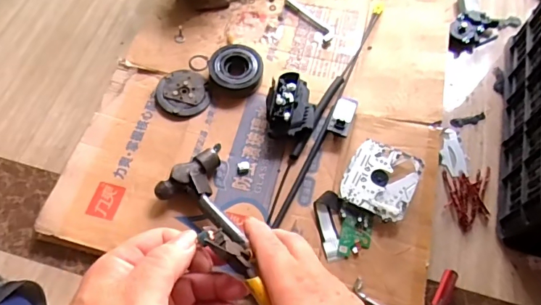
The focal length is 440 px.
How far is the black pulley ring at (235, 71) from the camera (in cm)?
86.1
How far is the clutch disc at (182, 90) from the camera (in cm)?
84.6
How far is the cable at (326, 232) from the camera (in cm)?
73.6
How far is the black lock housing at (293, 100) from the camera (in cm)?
80.4
